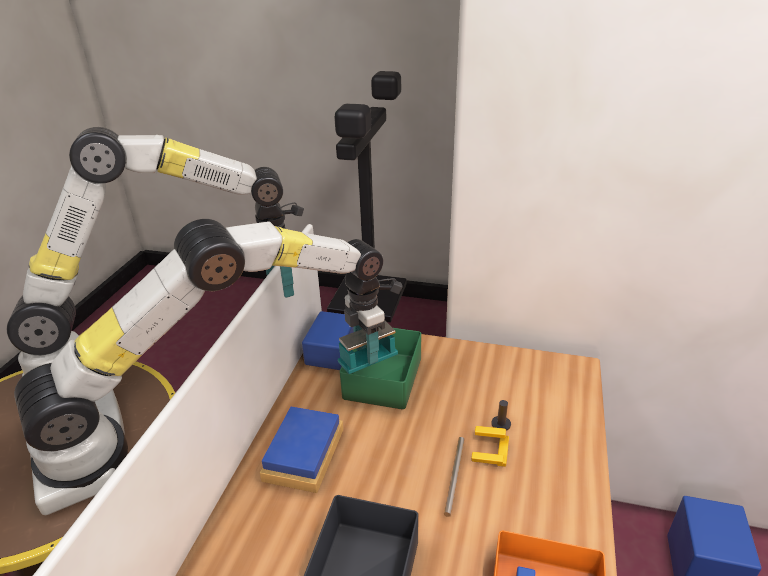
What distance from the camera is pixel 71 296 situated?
3.121m

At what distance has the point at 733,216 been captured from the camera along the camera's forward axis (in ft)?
4.791

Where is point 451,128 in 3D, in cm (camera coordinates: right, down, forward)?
(31.8, -75.2, 274.1)

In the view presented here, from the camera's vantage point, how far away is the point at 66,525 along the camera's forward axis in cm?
108.0

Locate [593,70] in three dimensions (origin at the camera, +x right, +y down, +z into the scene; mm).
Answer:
(490, -509, 1359)

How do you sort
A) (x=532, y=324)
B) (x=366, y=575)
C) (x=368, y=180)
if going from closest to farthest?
(x=366, y=575)
(x=532, y=324)
(x=368, y=180)

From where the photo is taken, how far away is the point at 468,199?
1615 mm

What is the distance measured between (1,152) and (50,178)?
0.972 ft

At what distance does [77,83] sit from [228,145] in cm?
81.0

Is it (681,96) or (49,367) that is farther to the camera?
(681,96)

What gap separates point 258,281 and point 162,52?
1.307 metres

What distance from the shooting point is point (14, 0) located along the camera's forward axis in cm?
258.1

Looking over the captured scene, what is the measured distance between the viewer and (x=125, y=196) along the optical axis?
3446 millimetres

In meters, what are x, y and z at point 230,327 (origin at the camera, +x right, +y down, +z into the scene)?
(-0.341, 0.088, 1.291)

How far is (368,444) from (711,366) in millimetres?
1047

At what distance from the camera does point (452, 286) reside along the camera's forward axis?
1786mm

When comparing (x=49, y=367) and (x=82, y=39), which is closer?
(x=49, y=367)

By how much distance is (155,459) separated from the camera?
1.054 m

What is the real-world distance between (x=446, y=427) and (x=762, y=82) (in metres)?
1.078

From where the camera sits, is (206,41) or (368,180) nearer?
(368,180)

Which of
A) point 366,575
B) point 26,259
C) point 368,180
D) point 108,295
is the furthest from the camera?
point 108,295

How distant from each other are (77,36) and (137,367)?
2306mm

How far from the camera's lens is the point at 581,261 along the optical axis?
1.631 meters
